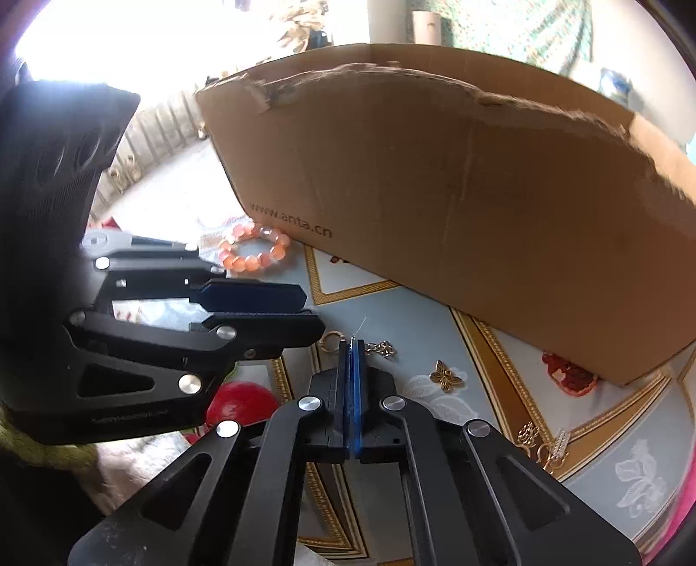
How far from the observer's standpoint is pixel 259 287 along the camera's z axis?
108 mm

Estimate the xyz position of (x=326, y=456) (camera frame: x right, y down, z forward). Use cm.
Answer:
(-0.8, 4.9, 6.6)

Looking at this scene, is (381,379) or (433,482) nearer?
(433,482)

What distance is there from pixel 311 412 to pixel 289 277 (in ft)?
0.325

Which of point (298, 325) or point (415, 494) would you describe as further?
point (298, 325)

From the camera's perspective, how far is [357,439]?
2.70 inches

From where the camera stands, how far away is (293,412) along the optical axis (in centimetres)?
7.3

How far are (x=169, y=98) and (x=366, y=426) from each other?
8.408ft

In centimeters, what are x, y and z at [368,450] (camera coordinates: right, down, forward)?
(0.4, 4.6, 6.6)

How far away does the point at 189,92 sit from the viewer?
57.60 inches

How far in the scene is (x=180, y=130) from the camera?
163.1 cm

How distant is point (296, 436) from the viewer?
64 millimetres

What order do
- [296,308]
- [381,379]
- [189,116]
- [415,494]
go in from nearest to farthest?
[415,494] < [381,379] < [296,308] < [189,116]

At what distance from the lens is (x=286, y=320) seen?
0.325ft

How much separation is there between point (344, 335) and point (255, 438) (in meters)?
0.073

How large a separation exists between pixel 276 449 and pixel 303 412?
0.055ft

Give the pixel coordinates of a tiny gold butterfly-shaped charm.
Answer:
[446, 375]

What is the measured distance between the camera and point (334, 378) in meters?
0.094
